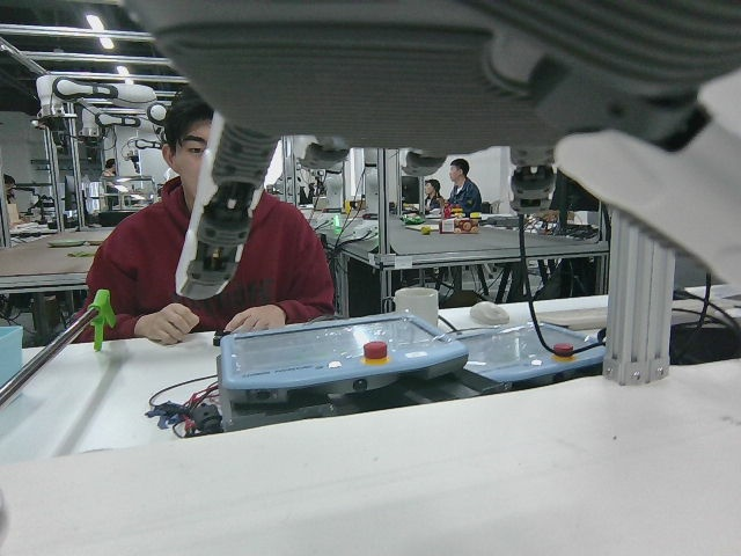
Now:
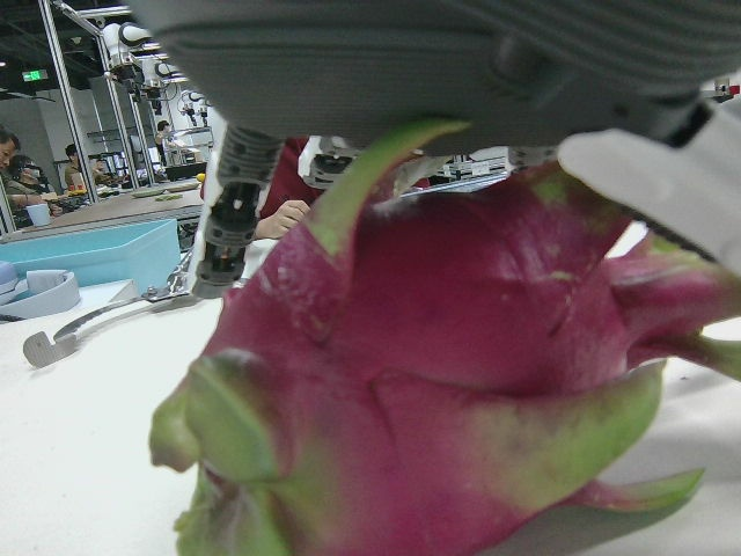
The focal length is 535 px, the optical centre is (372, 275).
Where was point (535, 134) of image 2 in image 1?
on the gripper
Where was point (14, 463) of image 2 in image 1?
out of view
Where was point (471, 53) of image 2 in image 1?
on the gripper
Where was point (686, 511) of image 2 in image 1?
out of view
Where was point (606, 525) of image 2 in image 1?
out of view
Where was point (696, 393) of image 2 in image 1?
out of view
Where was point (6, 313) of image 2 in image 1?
out of view
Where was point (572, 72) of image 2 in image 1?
on the gripper
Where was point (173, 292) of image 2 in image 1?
out of view
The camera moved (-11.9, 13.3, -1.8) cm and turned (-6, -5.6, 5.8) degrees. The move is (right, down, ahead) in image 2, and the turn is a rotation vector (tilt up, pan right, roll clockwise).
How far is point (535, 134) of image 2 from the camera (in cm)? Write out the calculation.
In image 1: it moves with the camera, so can't triangulate
Estimated depth ≈ 8.8 cm
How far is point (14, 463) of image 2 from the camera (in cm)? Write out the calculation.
In image 1: out of view, so can't triangulate
Estimated depth ≈ 23.4 cm
